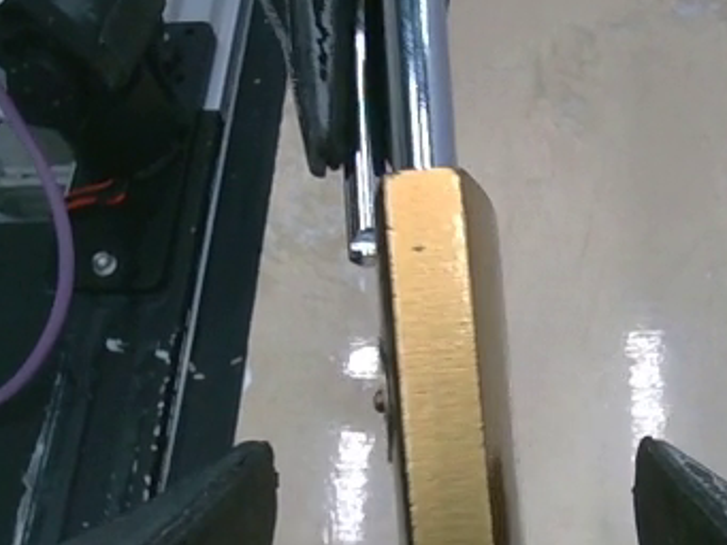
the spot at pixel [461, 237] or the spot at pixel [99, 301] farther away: The spot at pixel [99, 301]
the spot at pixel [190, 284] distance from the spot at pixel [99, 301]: 0.052 m
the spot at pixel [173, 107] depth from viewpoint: 0.526 m
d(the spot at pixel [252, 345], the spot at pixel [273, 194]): 0.100 m
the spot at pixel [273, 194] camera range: 0.517 m
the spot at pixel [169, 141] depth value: 0.521 m
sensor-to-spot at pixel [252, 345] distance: 0.467 m
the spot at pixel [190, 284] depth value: 0.495 m
